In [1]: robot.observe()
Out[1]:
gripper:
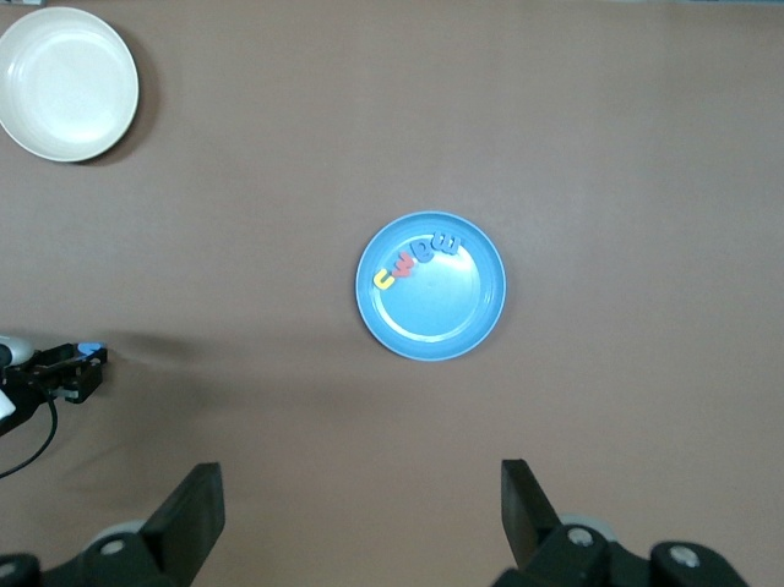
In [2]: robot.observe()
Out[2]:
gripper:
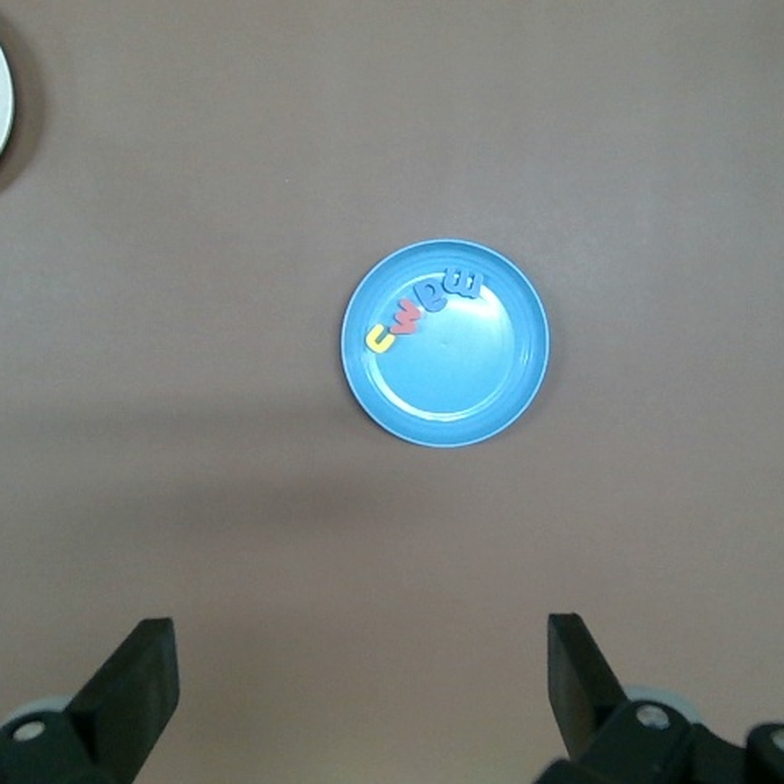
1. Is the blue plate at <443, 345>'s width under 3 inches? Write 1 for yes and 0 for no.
0
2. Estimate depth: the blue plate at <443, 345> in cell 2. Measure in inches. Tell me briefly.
That's 24.4 inches.
